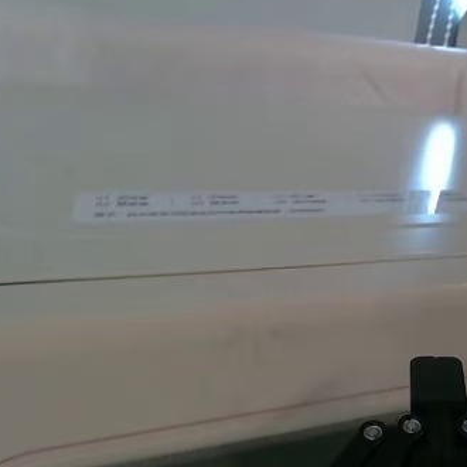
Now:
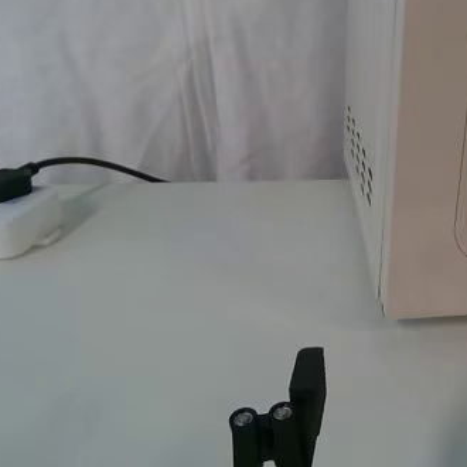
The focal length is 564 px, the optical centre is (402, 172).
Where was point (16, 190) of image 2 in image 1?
out of view
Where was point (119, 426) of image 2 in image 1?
out of view
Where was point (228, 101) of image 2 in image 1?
out of view
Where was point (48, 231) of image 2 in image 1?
out of view
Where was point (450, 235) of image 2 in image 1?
out of view
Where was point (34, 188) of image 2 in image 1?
out of view
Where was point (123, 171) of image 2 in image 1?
out of view
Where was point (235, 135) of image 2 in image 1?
out of view
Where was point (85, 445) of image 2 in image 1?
out of view
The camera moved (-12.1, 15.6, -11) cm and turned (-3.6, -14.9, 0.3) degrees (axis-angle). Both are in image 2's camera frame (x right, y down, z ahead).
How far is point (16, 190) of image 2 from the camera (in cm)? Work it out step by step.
In image 1: out of view, so can't triangulate
Depth by eye ≈ 43.9 cm
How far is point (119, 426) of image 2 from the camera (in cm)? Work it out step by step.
In image 1: out of view, so can't triangulate
Depth by eye ≈ 27.8 cm
